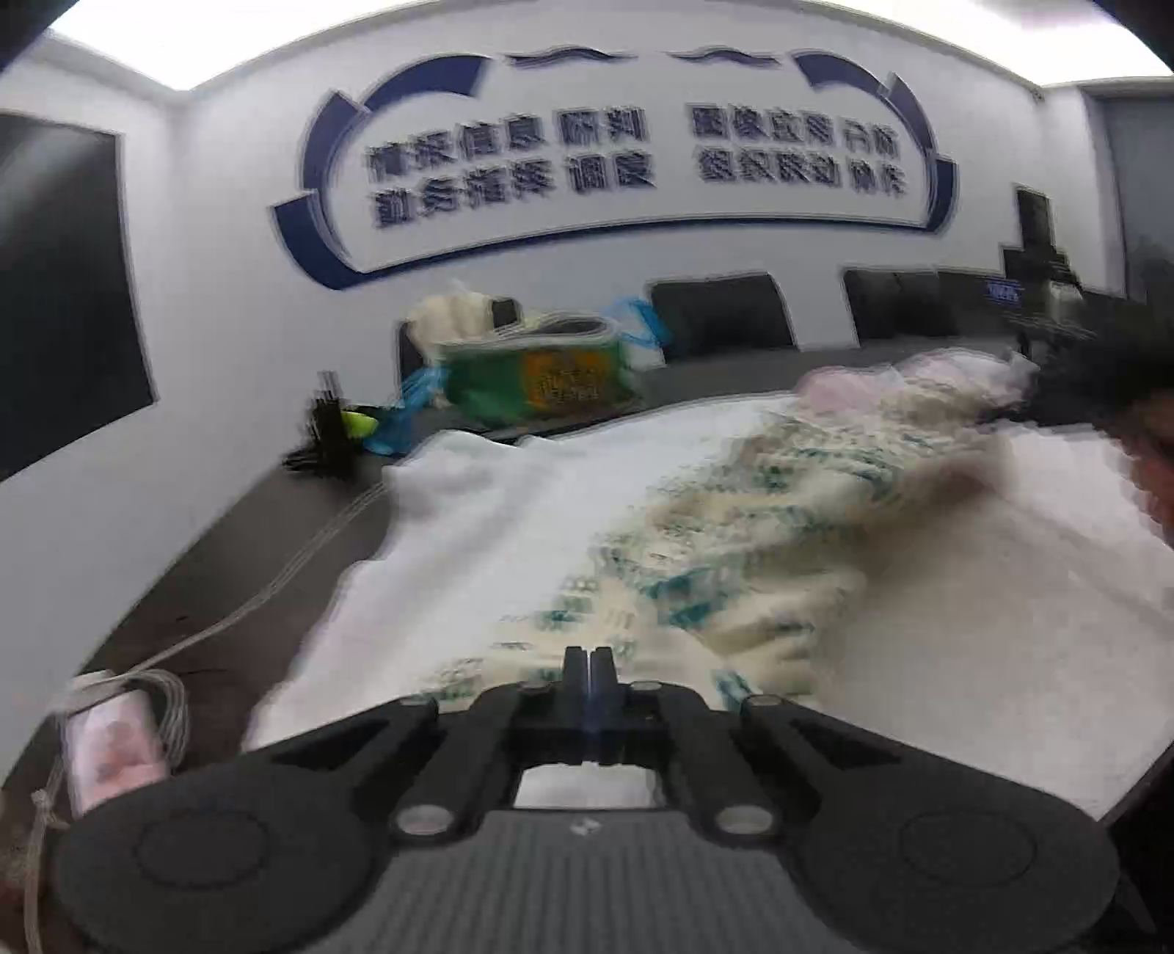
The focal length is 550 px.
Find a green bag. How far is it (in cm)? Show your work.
Pixel: (564, 365)
Edge pixels: (444, 388), (624, 357)
Span in the image = √((624 − 444)² + (388 − 357)²) = 183 px
Real span ≈ 29.0 cm
Depth = focal length × real span ÷ span in the image = 550 × 29.0 ÷ 183 = 87.2 cm
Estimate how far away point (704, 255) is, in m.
2.62
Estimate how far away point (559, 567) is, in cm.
44.4
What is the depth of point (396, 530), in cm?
55.0
